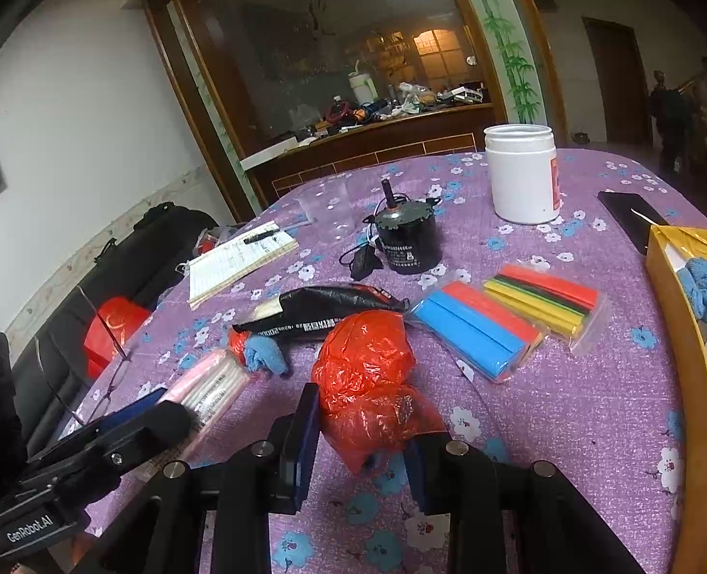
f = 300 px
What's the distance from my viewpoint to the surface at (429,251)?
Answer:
Estimated at 0.271 meters.
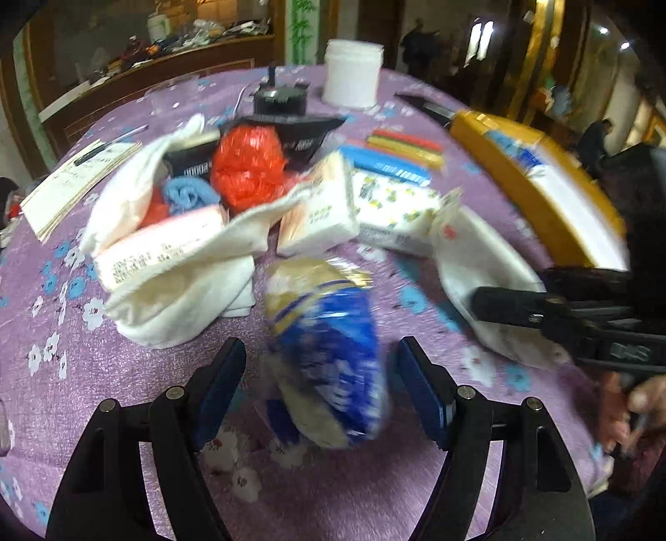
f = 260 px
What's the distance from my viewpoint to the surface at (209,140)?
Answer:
Estimated at 0.131 meters.
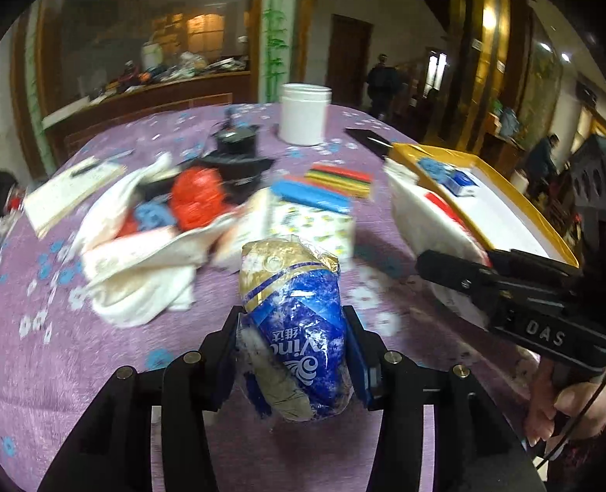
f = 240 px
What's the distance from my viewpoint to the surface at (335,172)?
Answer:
Estimated at 0.289 meters.
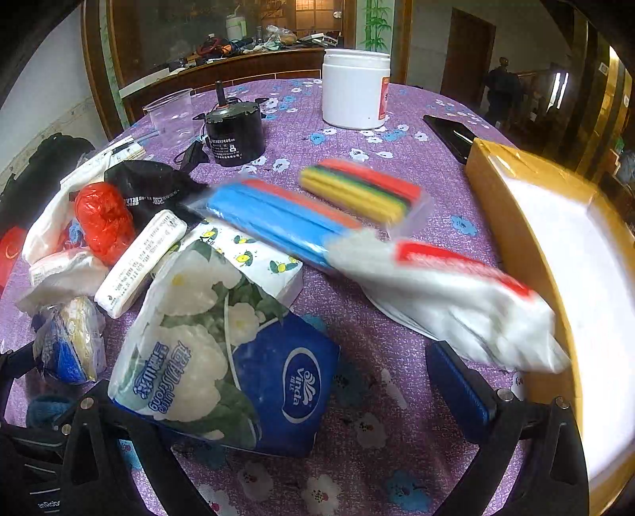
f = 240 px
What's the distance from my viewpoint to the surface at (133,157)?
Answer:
Estimated at 0.255 meters.
